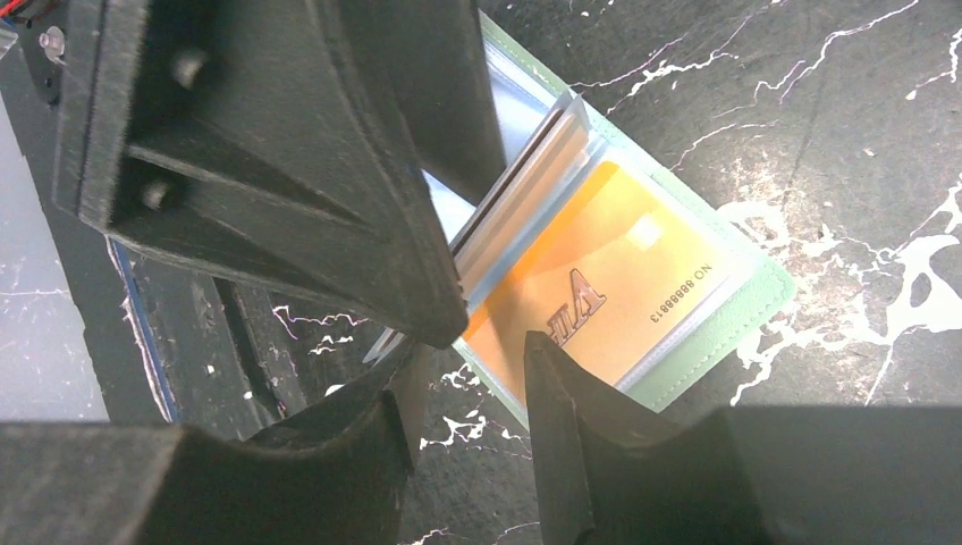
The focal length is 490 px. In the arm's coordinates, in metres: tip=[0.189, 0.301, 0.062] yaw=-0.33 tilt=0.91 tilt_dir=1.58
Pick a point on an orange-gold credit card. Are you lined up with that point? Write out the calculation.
Orange-gold credit card: at (619, 267)
Where the gripper would land if lowered vertically: (499, 321)
Gap right in the picture: about 0.044 m
Gap up in the picture: about 0.020 m
Picture right, in the arm's axes = (cos(yaw), sin(yaw)) = (cos(-0.33), sin(-0.33)) = (0.946, -0.324)
Picture up, in the arm's axes = (-sin(yaw), cos(yaw)) = (0.324, 0.946)
Move = gap right * picture right + gap up * picture up = 0.044 * (0.946, -0.324) + 0.020 * (0.324, 0.946) = (0.048, 0.005) m
Target = tip + move = (0.189, 0.301) + (0.048, 0.005) = (0.237, 0.306) m
Distance to move = sqrt(0.048^2 + 0.005^2) = 0.048 m
Lined up (within 0.02 m)? 0.048 >= 0.02, so no
